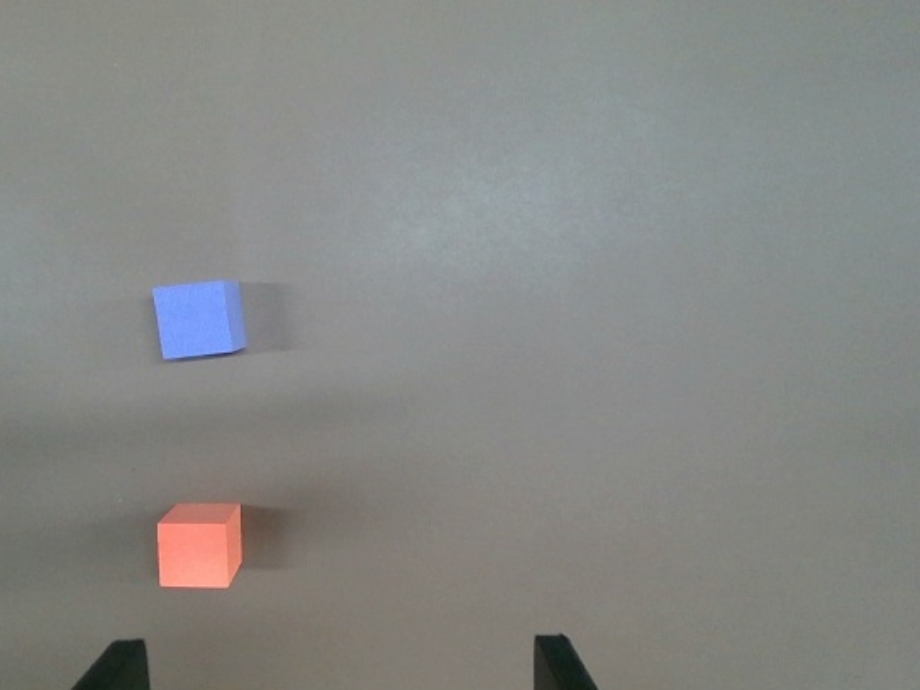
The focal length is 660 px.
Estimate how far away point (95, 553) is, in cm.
64.6
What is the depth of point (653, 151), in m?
0.577
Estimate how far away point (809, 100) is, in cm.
56.8
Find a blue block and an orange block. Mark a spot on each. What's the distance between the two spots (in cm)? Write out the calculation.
Blue block: at (199, 314), depth ~ 54.4 cm
Orange block: at (199, 534), depth ~ 58.0 cm
Difference across the image ~ 19.0 cm
Depth difference = 58.0 - 54.4 = 3.6 cm
Total distance = sqrt(difference across the image**2 + depth difference**2) = sqrt(19.0**2 + 3.6**2) = 19.3 cm
